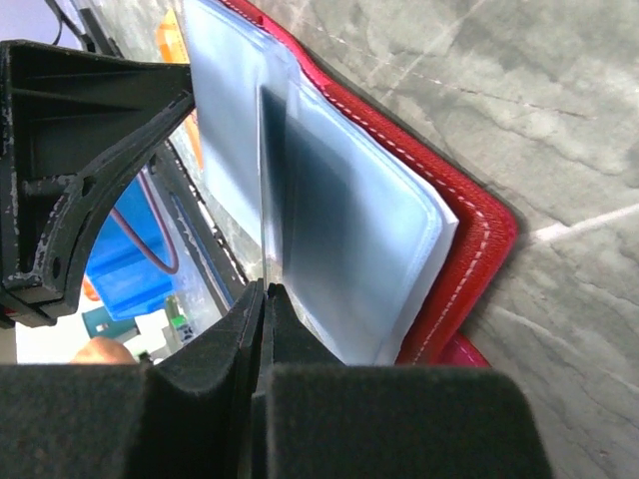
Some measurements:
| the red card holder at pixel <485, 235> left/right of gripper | right |
